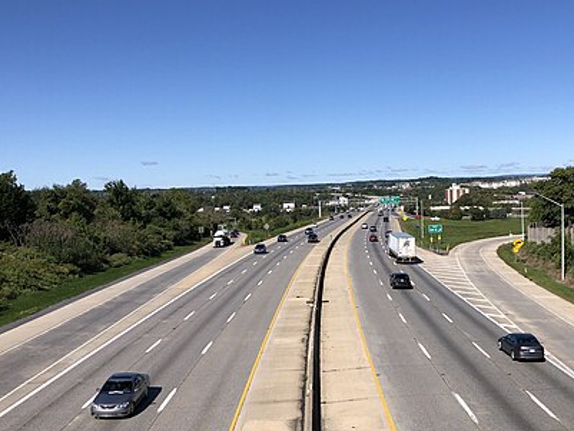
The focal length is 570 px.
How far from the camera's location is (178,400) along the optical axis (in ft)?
79.7

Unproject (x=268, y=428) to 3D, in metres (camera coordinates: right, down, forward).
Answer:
(-0.64, 7.58, 20.26)

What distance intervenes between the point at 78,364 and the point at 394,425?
725 inches

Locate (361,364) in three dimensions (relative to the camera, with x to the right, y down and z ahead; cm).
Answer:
(375, 748, 2832)

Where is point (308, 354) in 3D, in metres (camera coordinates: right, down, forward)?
(1.13, 7.15, 29.29)

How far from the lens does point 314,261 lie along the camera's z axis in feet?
241

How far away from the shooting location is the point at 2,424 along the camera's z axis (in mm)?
22840

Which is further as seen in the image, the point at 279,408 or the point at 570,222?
the point at 570,222

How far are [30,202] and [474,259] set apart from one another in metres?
59.5

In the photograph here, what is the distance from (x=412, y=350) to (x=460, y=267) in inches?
1550

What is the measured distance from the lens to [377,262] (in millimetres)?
73024

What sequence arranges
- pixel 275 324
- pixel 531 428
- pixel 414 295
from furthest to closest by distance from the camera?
pixel 414 295 → pixel 275 324 → pixel 531 428

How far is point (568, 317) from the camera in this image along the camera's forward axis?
3900cm

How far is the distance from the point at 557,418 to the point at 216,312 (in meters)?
27.9

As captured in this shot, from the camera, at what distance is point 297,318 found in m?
39.3

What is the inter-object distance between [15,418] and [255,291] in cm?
3068

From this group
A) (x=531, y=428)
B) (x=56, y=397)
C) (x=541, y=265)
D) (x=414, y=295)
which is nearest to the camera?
(x=531, y=428)

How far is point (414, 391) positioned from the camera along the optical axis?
24.0m

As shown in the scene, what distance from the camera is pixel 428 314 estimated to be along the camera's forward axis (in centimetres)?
4099

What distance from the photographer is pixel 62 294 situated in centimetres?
5452

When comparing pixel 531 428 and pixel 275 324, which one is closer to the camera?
pixel 531 428

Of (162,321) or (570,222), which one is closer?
(162,321)

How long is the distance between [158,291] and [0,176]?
31.9 m
